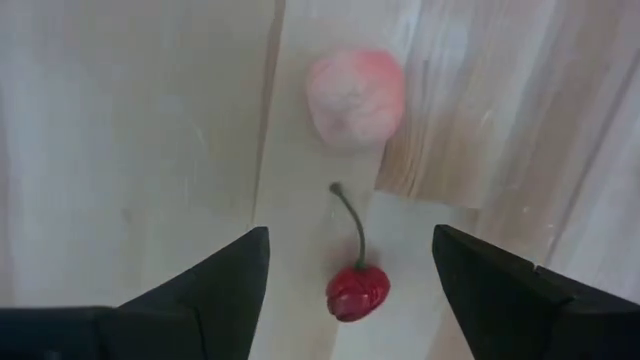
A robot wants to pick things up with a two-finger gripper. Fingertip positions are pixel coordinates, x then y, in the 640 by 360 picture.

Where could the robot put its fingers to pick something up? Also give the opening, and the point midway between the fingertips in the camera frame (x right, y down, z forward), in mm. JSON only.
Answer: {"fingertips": [[353, 245], [360, 323]], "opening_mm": 37, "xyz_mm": [15, 43, 133]}

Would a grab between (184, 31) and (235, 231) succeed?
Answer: No

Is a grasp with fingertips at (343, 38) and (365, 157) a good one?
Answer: Yes

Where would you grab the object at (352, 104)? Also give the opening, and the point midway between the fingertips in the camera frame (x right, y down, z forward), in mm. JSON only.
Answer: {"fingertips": [[340, 171], [375, 16]], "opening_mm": 52, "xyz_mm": [12, -28, 110]}

